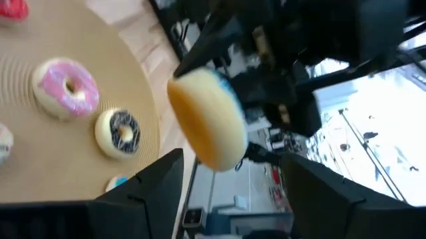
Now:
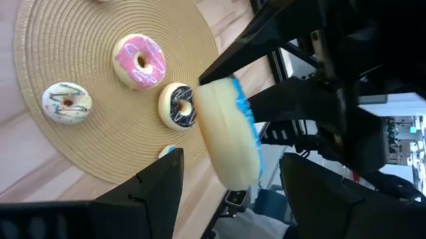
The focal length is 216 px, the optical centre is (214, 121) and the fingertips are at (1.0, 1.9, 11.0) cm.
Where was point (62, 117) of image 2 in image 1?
out of view
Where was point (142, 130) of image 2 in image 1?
[80, 165]
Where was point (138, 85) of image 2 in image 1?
[71, 114]
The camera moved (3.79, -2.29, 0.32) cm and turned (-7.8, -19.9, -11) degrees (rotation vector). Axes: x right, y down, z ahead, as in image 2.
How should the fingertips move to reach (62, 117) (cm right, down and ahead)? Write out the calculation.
Same point in image 1: out of view, so can't triangulate
Estimated depth ≈ 24.1 cm
Right of the camera ≈ -17.1 cm
Down from the camera ≈ -0.5 cm
Offset = (right, down, depth) − fingertips = (-17.1, -0.5, 24.1) − (1.0, 1.9, 11.0) = (-18.1, -2.4, 13.1) cm
Between the fingers? no
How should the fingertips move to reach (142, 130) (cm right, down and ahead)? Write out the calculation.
Same point in image 1: (80, 165)
Lens distortion: small
Without the rotation = (80, 165) rotated by (7.8, 19.9, 11) degrees = (167, 115)
Parallax in x = 167 − 142 = 25 px
Pixels from centre = 167 − 214 = -47 px
Depth = (focal length × move right − pixels from centre × move ahead) ÷ parallax = (216 × 3.79 − (-47) × 0.32) ÷ 25 = (818.64 − (-15.04)) ÷ 25 = 833.68 ÷ 25 = 33.3 cm
Right of the camera = (x − centre x) × depth ÷ focal length = (142 − 214) × 33.3 ÷ 216 = -11.1 cm
Down from the camera = (y − centre y) × depth ÷ focal length = (130 − 121) × 33.3 ÷ 216 = 1.4 cm
Offset = (right, down, depth) − fingertips = (-11.1, 1.4, 33.3) − (1.0, 1.9, 11.0) = (-12.1, -0.5, 22.3) cm
Between the fingers? no
